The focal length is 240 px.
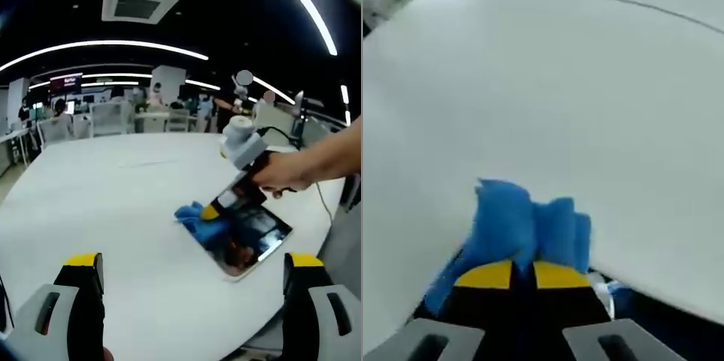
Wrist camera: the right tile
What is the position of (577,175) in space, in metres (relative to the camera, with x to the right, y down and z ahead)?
(0.022, -0.003, 0.159)

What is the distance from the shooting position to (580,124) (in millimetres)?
176

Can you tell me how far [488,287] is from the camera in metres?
0.083

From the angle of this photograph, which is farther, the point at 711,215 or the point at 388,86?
the point at 388,86

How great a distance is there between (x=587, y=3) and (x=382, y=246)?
371mm

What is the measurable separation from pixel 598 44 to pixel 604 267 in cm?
20.9

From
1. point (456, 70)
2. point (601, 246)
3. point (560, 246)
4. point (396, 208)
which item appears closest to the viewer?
point (560, 246)

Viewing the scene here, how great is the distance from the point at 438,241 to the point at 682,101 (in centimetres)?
22.0

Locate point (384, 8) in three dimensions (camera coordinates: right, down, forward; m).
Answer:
(-2.706, -2.971, 2.696)

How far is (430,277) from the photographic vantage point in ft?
0.454

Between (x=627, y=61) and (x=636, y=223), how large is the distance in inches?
6.02

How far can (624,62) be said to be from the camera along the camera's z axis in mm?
201

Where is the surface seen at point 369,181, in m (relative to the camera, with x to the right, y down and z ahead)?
(-0.158, 0.005, 0.180)

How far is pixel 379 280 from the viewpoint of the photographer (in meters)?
0.139

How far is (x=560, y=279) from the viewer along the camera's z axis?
9.4 centimetres

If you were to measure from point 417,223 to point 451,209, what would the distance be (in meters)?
0.030

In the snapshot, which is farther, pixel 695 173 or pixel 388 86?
pixel 388 86

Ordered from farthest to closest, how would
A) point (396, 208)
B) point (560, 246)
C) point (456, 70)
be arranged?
point (456, 70), point (396, 208), point (560, 246)

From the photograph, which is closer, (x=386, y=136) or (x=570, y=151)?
(x=570, y=151)

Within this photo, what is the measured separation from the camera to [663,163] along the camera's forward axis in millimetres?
154

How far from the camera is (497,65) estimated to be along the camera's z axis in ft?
0.726

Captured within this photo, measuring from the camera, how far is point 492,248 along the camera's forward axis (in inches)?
4.52

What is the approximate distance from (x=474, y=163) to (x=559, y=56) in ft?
0.441
